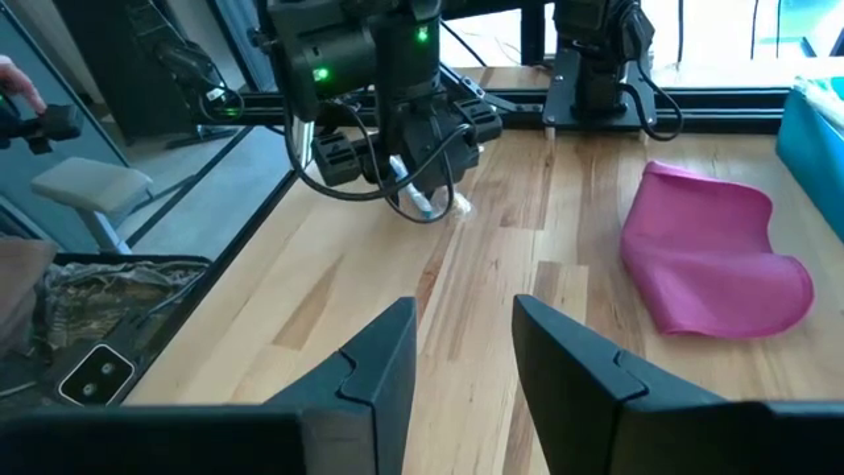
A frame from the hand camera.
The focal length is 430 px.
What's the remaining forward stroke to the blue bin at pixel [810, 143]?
29.9 cm
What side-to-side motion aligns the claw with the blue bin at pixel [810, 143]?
right 33.5 cm
